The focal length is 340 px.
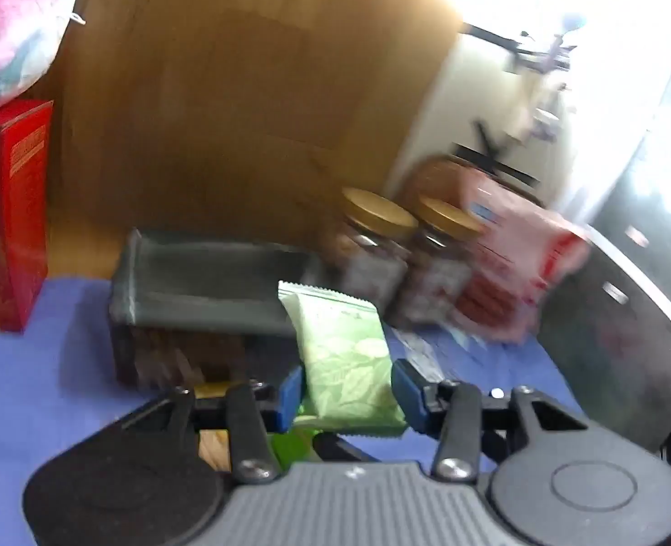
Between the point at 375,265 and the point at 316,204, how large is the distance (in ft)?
0.352

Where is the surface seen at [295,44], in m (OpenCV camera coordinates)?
(-0.041, -0.218, 0.268)

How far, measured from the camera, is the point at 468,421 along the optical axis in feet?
0.241

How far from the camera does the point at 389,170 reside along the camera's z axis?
40.9 centimetres

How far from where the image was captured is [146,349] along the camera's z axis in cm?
20.9

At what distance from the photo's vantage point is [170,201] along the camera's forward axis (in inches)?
13.02

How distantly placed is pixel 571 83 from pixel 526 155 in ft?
0.510

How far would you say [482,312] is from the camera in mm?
471

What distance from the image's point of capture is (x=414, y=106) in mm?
359

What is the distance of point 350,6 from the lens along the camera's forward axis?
0.831 feet

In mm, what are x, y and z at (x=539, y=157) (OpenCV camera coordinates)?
(343, -203, 479)

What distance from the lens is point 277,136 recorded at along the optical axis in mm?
331

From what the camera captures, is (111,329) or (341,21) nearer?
(111,329)

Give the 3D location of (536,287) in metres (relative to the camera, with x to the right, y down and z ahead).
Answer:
(0.295, 0.019, 0.435)

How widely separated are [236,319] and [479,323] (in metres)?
0.381

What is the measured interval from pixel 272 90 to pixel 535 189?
0.488m

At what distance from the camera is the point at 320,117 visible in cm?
33.2

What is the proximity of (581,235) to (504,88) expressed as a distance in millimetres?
246

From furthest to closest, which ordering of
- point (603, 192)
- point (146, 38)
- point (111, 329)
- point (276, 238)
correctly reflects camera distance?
point (603, 192)
point (276, 238)
point (146, 38)
point (111, 329)

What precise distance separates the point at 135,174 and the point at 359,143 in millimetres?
249

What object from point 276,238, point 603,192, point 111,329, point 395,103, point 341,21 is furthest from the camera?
point 603,192

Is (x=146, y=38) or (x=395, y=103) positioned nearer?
(x=146, y=38)
